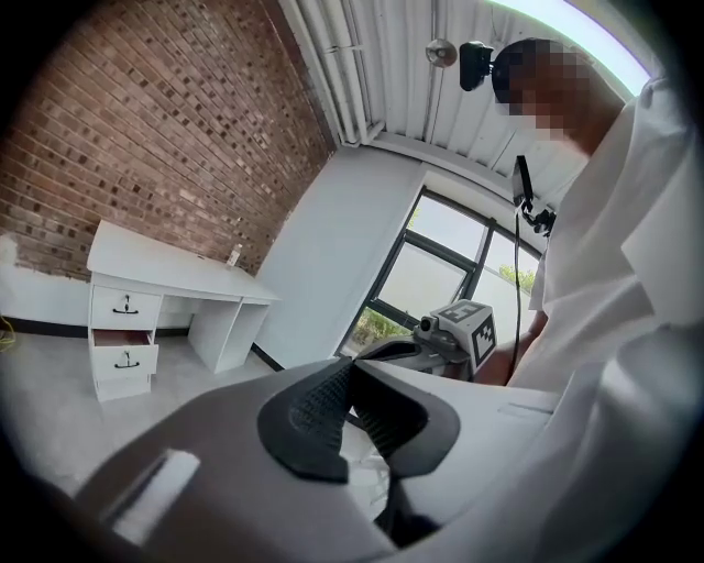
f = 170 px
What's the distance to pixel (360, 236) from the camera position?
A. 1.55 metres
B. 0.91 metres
A
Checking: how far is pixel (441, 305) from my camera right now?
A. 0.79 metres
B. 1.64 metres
B
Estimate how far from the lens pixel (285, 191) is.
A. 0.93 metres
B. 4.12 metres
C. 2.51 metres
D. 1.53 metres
D
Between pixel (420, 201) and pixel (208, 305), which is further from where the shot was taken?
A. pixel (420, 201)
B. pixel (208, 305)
A
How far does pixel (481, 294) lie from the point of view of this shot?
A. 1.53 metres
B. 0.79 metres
A
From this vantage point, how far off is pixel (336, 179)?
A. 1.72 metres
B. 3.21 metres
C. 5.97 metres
A
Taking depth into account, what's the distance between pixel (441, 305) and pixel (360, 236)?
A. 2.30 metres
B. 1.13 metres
B
